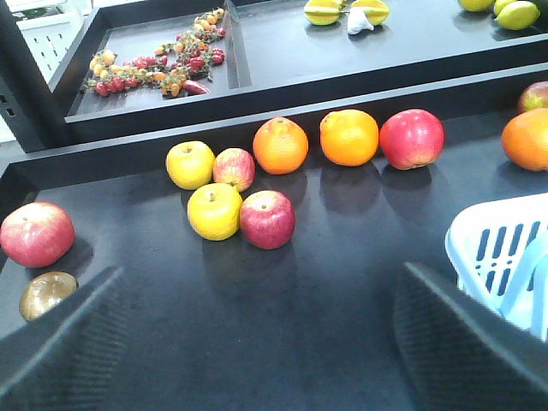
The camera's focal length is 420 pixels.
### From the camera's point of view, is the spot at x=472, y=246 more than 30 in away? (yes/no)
no

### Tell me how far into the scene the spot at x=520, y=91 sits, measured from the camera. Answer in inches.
approximately 29.3 in

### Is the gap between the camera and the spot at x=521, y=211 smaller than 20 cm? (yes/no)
no

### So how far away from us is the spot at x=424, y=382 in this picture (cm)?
approximately 10.5 cm

